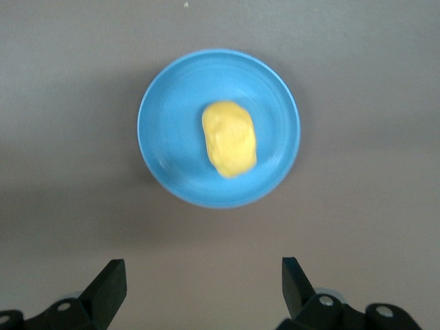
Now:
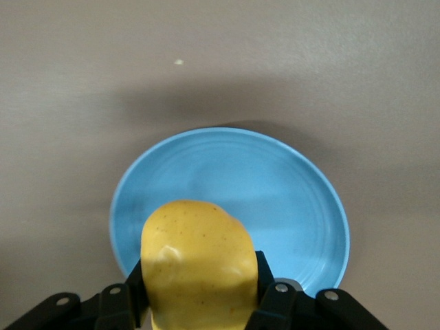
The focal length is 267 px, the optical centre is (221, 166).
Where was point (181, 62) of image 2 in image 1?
[188, 4]
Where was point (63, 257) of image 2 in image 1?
[90, 163]
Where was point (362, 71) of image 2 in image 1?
[309, 15]
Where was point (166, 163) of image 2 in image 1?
[176, 80]
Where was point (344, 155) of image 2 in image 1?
[297, 75]
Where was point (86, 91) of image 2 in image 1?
[114, 25]
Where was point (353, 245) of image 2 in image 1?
[303, 140]
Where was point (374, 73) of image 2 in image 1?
[316, 17]
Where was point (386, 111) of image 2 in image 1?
[324, 43]
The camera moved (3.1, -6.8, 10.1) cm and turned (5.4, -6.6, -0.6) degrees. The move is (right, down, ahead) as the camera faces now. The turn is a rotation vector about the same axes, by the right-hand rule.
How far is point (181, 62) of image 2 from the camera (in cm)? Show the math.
Match in image 1: (188, 4)
Lens distortion: small
With the camera's turn undone = (188, 4) rotated by (-5.4, 6.6, 0.6) degrees = (221, 37)
Disparity in x = 221 − 181 = 40 px
Pixels from centre = 221 − 221 = 0 px
Depth = (focal length × move right − pixels from centre × move ahead) / disparity = (267 × 3.1 − 0 × 10.1) / 40 = (827.7 − 0) / 40 = 827.7 / 40 = 20.7 cm
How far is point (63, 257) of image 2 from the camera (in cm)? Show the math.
Match in image 1: (90, 163)
Lens distortion: small
With the camera's turn undone = (90, 163) rotated by (-5.4, 6.6, 0.6) degrees = (126, 187)
Disparity in y = 187 − 257 = -70 px
Pixels from centre = 187 − 166 = 21 px
Depth = (focal length × move down − pixels from centre × move ahead) / disparity = (267 × (-6.8) − 21 × 10.1) / (-70) = (-1815.6 − 212.1) / (-70) = -2027.7 / (-70) = 29.0 cm
